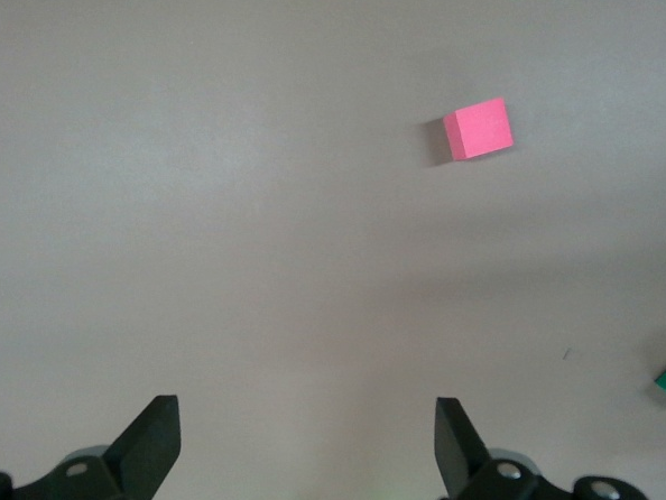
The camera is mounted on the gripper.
The segment joining pixel (242, 443) and the red cube at (479, 130) has a length of 55.6 cm.
The estimated depth of the red cube at (479, 130) from the camera is 52.2 cm.
The distance of pixel (73, 359) from pixel (361, 429) is about 44.1 cm.
The picture puts pixel (73, 359) at a depth of 63.5 cm.
In camera coordinates, pixel (242, 257) has a depth of 60.9 cm.
